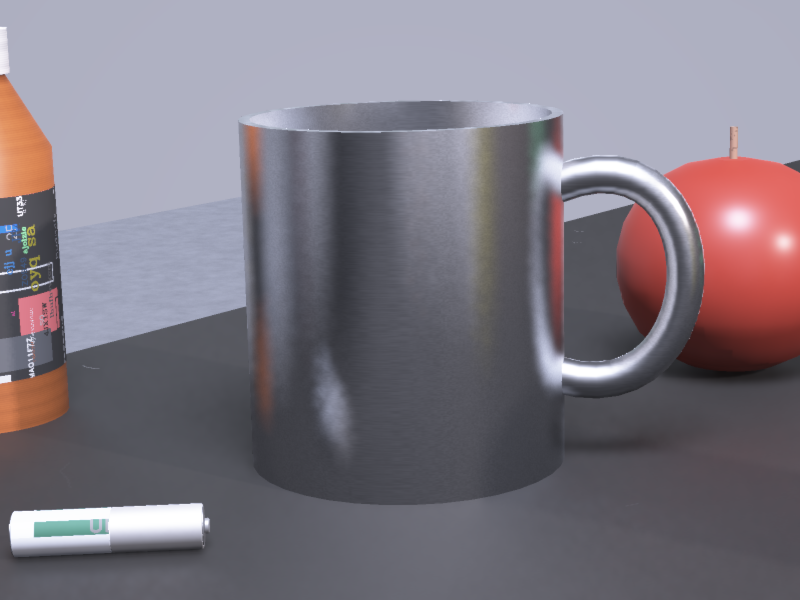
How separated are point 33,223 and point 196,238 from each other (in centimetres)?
536.5

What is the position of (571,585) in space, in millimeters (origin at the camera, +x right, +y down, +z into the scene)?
(37, 62, 357)

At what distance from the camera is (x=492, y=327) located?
408mm

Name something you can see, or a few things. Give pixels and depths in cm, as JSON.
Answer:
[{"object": "battery", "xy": [108, 530], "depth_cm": 37.8}]

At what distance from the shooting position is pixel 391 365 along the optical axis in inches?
15.92

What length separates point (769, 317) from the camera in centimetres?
50.1

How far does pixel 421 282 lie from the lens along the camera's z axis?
15.75 inches

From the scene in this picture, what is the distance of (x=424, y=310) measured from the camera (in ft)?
1.318

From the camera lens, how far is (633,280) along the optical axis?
1.704ft

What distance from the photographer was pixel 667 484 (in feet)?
1.386

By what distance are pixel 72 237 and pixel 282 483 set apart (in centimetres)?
559.0

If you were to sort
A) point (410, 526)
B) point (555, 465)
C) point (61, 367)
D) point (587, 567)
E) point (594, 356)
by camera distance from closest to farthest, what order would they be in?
point (587, 567) → point (410, 526) → point (555, 465) → point (61, 367) → point (594, 356)

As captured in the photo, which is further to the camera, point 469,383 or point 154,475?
point 154,475

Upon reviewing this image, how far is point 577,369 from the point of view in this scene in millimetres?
438

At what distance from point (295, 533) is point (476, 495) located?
50 mm

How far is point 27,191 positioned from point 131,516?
135 millimetres

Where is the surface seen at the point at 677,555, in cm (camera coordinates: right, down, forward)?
(6.3, 5.8, 37.3)

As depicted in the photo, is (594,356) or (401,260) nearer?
(401,260)
